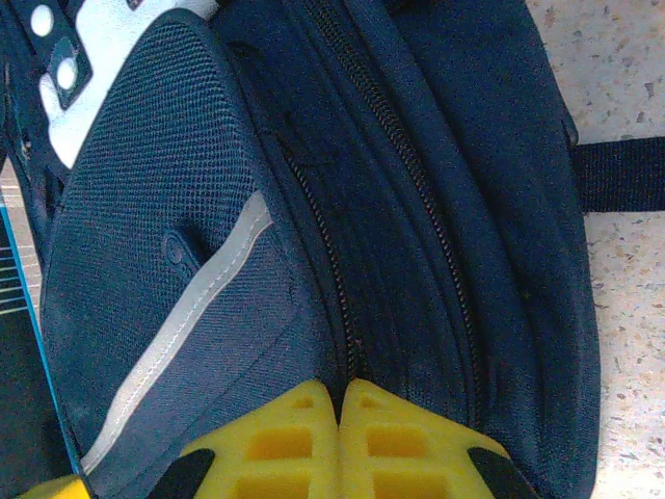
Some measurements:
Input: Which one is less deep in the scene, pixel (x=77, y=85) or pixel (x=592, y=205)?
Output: pixel (x=592, y=205)
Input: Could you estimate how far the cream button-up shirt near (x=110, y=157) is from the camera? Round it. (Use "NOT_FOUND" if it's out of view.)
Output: NOT_FOUND
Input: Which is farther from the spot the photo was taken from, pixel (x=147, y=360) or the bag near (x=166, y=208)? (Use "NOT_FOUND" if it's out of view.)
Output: pixel (x=147, y=360)
